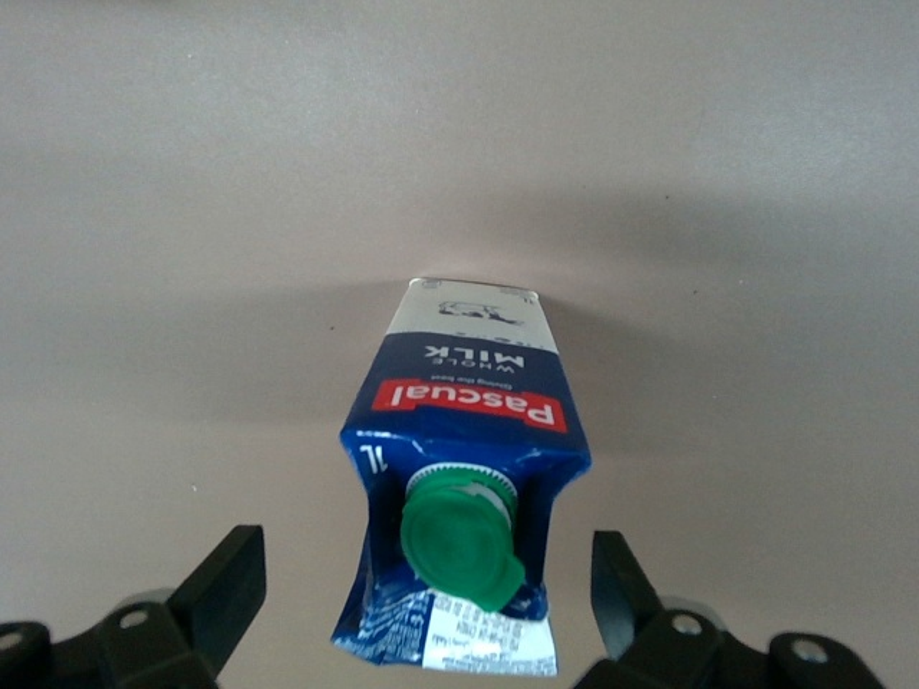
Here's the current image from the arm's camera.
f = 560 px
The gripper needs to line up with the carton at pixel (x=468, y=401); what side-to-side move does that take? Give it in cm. right by 1.2 cm
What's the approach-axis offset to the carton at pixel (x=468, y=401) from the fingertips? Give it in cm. approximately 0.7 cm
